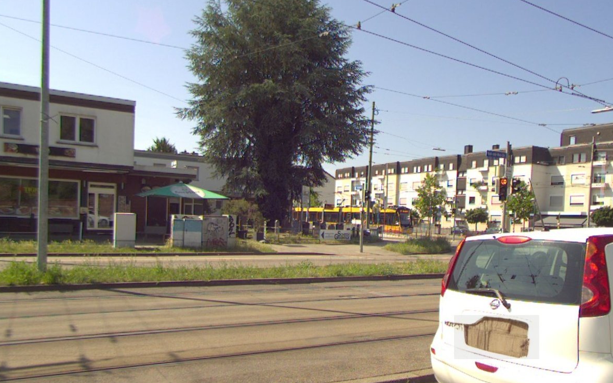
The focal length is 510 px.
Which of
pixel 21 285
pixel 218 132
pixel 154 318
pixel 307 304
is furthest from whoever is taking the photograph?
pixel 218 132

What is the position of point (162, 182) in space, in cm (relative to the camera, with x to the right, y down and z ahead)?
(-865, -48, 3091)

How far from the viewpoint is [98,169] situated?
1108 inches

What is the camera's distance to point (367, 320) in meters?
7.55

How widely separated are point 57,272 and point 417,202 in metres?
70.0

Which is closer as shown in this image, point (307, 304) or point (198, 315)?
point (198, 315)

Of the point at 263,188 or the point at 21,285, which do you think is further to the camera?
the point at 263,188

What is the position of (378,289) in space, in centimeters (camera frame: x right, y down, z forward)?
(154, 201, 1079)

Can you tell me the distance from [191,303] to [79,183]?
71.3ft

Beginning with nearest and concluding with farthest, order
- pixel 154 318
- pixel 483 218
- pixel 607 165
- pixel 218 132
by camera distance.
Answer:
pixel 154 318 → pixel 218 132 → pixel 607 165 → pixel 483 218

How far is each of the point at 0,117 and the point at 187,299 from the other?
67.3ft

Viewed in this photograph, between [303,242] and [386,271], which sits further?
[303,242]

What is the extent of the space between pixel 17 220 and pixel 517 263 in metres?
27.0

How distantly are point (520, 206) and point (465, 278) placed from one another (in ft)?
212

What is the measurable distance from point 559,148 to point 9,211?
68.4 m

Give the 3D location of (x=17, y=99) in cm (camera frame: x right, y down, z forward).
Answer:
(-1356, -409, 2460)

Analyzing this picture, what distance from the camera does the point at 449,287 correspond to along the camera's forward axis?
4.11 metres

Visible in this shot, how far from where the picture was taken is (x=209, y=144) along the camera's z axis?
36564mm

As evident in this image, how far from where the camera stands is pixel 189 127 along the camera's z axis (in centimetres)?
3883

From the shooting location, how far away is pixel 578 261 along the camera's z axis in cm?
323

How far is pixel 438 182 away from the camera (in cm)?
7772

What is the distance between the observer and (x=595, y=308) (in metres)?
3.17

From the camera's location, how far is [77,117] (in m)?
27.7
